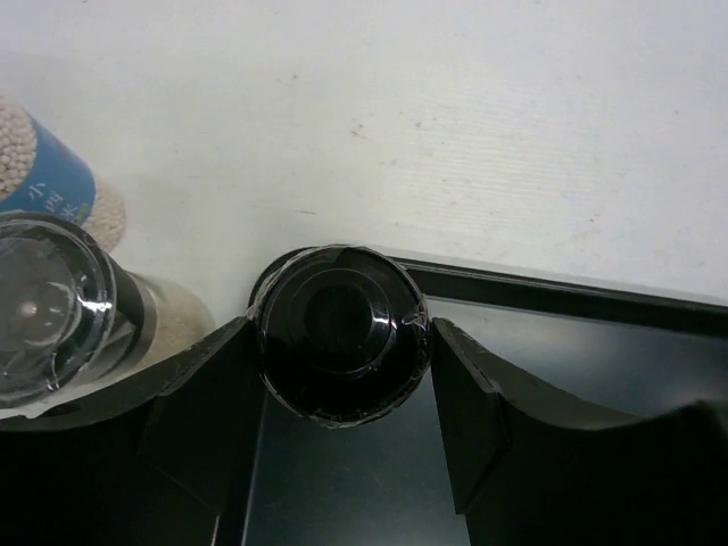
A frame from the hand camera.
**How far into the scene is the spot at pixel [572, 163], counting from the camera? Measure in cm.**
Around 30.7cm.

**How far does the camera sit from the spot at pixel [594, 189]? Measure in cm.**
Around 30.4cm.

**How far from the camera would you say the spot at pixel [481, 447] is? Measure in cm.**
Around 9.0cm.

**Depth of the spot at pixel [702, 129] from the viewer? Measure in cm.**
Around 32.0cm.

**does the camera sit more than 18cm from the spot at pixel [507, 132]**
Yes.

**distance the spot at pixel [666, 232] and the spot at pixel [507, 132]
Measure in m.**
Around 0.128m.

